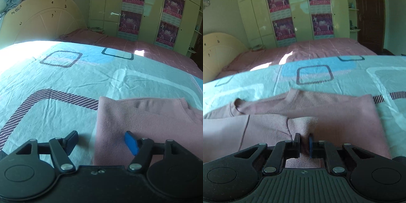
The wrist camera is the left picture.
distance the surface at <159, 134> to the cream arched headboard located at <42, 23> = 130 cm
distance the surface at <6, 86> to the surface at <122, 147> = 29 cm
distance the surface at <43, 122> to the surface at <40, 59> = 24 cm
